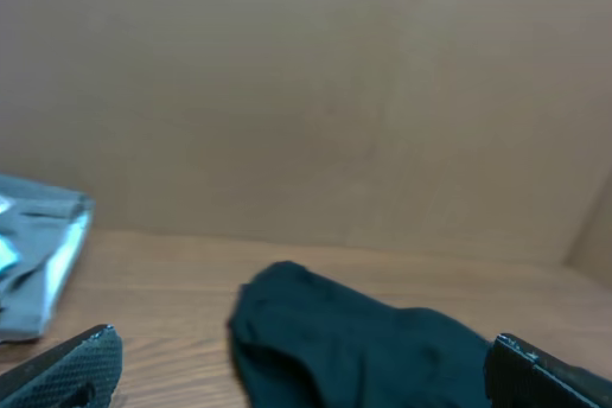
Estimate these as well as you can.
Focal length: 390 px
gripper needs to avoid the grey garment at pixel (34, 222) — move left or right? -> right
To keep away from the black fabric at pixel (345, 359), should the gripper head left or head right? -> left
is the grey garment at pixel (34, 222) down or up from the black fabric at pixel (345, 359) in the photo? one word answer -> up
